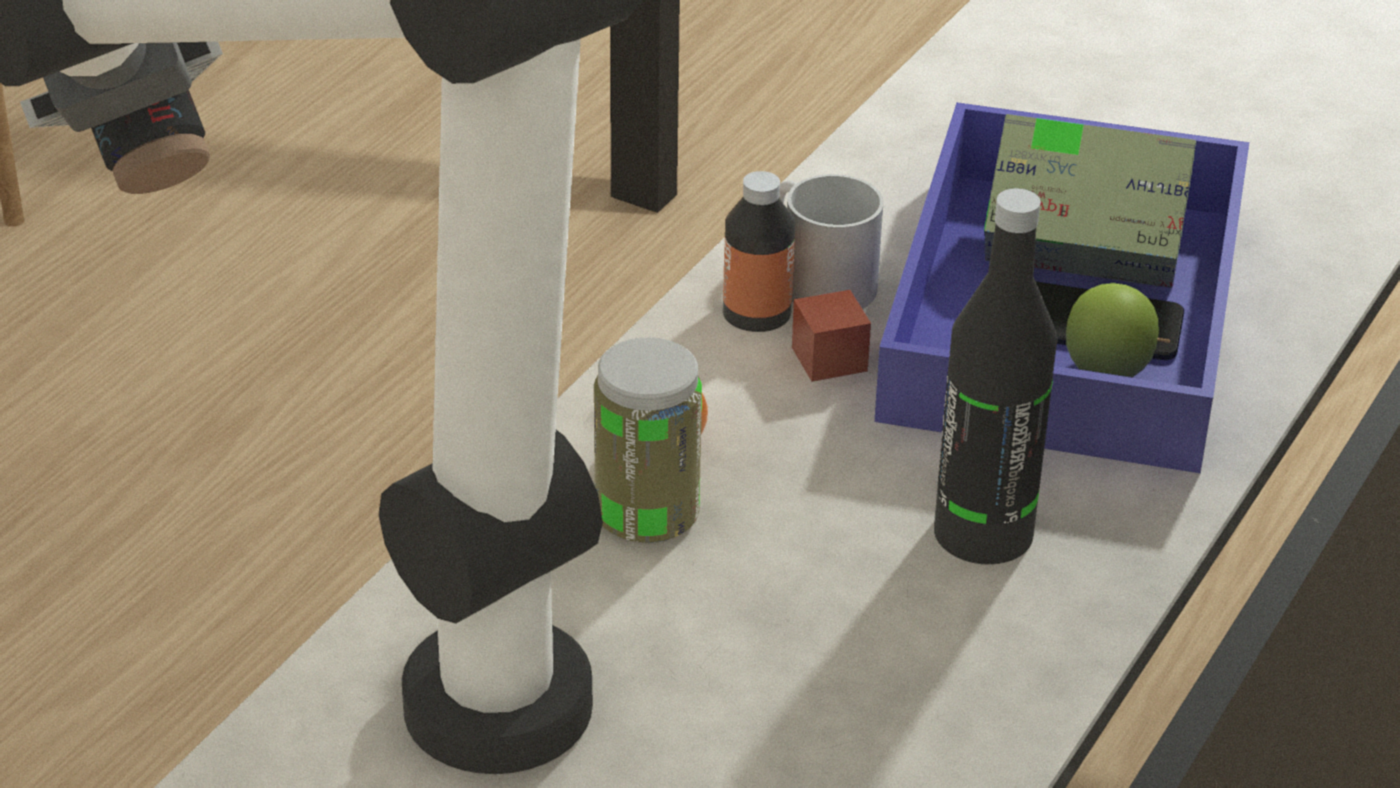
The camera is separated from the mug at [835, 235] by 7.3 feet.
Comparing the bottle at [997, 400] and the box at [1098, 197], the more distant object is the box.
The block at [831, 335] lies at roughly 7.1 feet from the camera.
